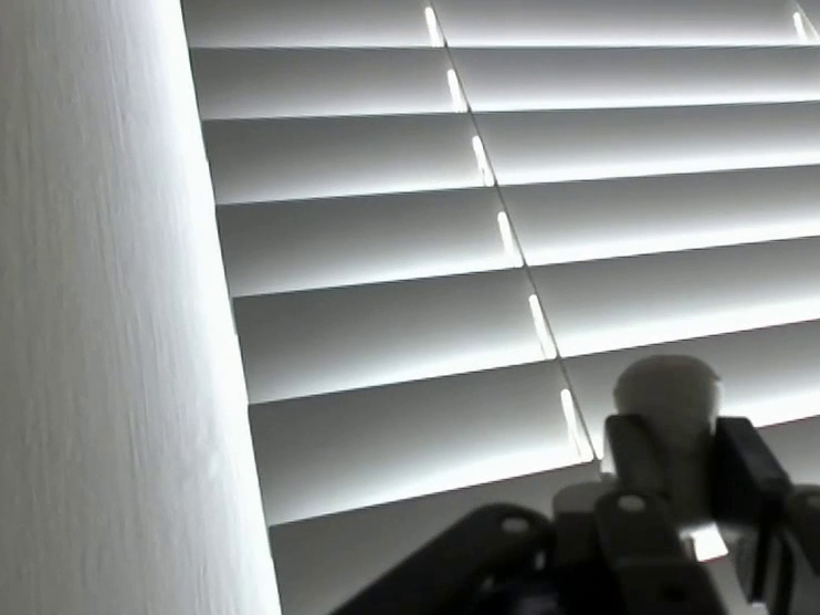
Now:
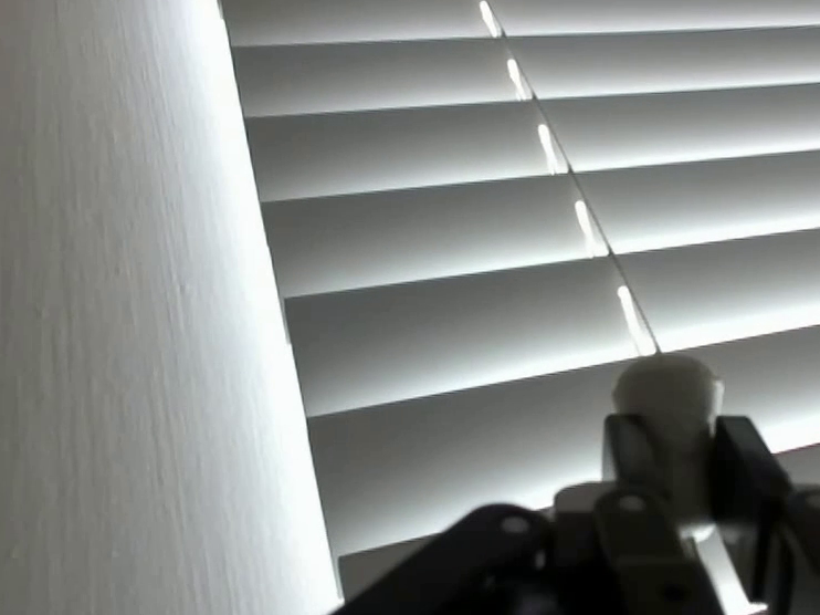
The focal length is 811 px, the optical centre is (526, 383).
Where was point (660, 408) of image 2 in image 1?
on the gripper
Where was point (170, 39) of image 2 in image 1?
out of view
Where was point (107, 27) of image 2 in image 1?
out of view
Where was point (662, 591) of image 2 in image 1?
on the gripper
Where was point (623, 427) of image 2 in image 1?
on the gripper
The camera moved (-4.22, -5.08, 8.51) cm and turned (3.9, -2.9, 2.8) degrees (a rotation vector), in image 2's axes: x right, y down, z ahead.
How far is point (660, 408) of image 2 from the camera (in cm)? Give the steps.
Same point in image 1: it moves with the camera, so can't triangulate
Estimated depth ~ 16.4 cm
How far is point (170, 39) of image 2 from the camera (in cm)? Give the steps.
Same point in image 1: out of view, so can't triangulate
Estimated depth ~ 37.1 cm
